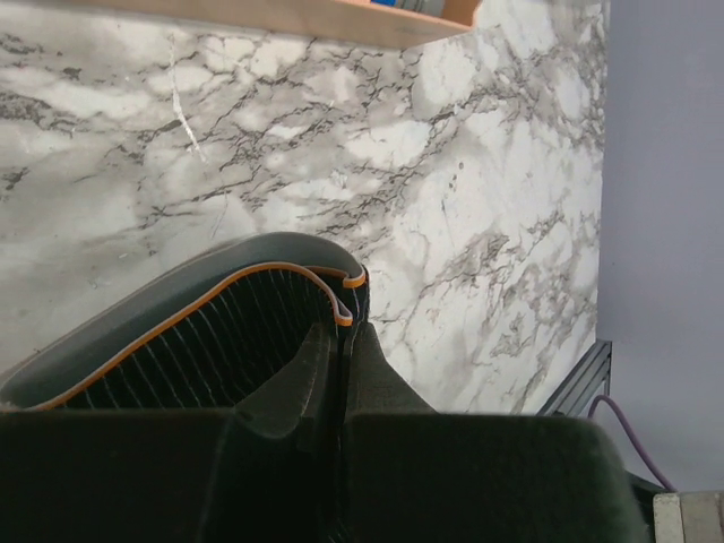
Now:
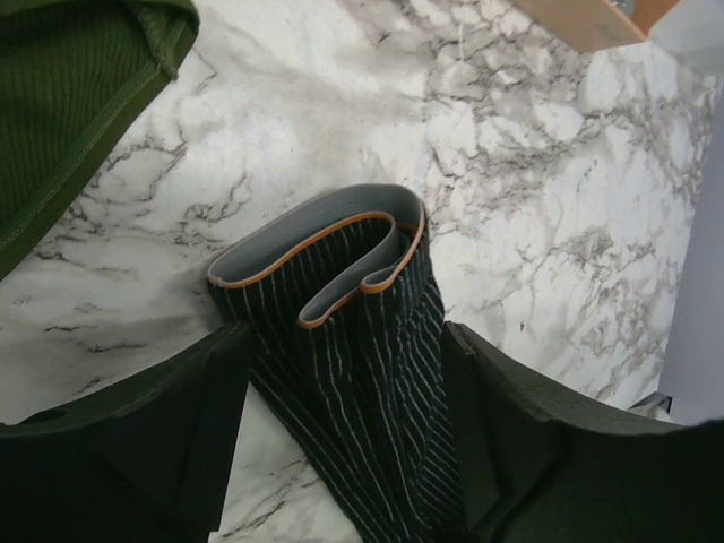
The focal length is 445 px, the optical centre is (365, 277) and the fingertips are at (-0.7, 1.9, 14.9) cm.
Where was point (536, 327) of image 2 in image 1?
[426, 378]
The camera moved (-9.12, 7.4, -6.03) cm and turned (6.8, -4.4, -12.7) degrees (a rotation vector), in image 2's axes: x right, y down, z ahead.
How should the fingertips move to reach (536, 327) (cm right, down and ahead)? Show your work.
In image 1: (426, 378)
Lens distortion: small
Corrected for the turn = (426, 378) rotated by (-6.8, 4.4, 12.7) degrees = (433, 452)
Parallax in y = 452 - 327 = 125 px
Pixels from centre = 452 - 277 = 175 px
Depth = (focal length · move down - pixels from centre · move ahead) / parallax = (445 · 7.4 - 175 · (-6.03)) / 125 = (3293 - (-1055.25)) / 125 = 4348.25 / 125 = 34.8 cm
Right of the camera = (x - centre x) · depth / focal length = (536 - 365) · 34.8 / 445 = 13.4 cm
Down from the camera = (y - centre y) · depth / focal length = (327 - 277) · 34.8 / 445 = 3.9 cm
Offset = (right, down, depth) - fingertips = (13.4, 3.9, 34.8) - (-0.7, 1.9, 14.9) = (14.1, 2.0, 19.9) cm
Is that point where the fingertips would close? no
